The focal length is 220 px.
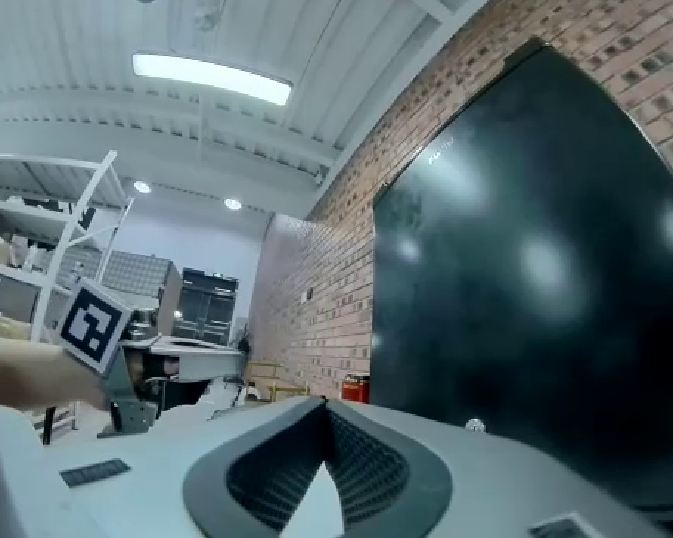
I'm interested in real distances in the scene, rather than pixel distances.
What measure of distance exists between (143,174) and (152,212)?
289.5 cm

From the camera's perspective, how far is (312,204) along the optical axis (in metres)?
2.470

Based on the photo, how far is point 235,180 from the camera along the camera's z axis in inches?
84.72

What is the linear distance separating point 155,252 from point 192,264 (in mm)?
872

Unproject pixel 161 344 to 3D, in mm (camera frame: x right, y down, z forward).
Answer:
(-176, 73, 181)

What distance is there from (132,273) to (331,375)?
8.542 feet

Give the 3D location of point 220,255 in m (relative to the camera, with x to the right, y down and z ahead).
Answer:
(-2.646, -0.336, 4.781)

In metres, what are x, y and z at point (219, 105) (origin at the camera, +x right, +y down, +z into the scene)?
(-1.067, -1.543, 1.700)

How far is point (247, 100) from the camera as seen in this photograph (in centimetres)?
169.4

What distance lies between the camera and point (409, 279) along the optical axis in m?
0.306

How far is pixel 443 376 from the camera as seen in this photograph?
0.211 meters

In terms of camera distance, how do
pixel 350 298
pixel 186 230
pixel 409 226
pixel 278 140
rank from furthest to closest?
1. pixel 186 230
2. pixel 278 140
3. pixel 350 298
4. pixel 409 226

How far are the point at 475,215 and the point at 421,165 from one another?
15.0cm

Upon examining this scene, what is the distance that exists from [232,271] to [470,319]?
17.434 ft

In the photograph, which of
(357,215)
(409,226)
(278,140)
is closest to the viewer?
(409,226)

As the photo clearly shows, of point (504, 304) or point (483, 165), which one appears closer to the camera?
point (504, 304)

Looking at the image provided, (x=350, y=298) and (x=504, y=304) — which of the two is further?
(x=350, y=298)

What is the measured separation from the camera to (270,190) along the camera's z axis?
2.292 metres

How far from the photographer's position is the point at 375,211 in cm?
45.8

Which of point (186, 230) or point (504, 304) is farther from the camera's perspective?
point (186, 230)

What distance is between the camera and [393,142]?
1215 millimetres

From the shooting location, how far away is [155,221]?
413.9cm

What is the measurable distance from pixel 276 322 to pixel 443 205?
8.822 feet
